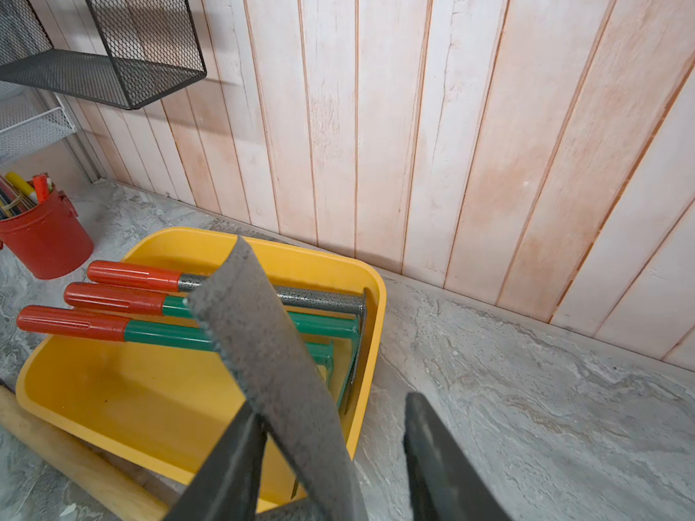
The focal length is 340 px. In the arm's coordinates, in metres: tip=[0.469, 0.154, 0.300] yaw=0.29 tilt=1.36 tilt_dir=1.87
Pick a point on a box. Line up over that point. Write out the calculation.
Box: at (375, 291)
Where the gripper would land: below the picture
Gap right in the picture ~ 0.030 m
Gap up in the picture ~ 0.225 m
Picture right, in the arm's axes = (cos(yaw), sin(yaw)) = (cos(0.29), sin(0.29)) = (0.958, 0.286)
Picture up, in the arm's axes = (-sin(yaw), cos(yaw)) = (-0.286, 0.958)
Move = gap right * picture right + gap up * picture up = 0.030 * (0.958, 0.286) + 0.225 * (-0.286, 0.958) = (-0.036, 0.224) m
New position = tip + move = (0.469, 0.154) + (-0.036, 0.224) = (0.433, 0.378) m
Length of the move = sqrt((-0.036)**2 + 0.224**2) = 0.227 m
Lined up before the move (within 0.02 m)? 0.227 >= 0.02, so no
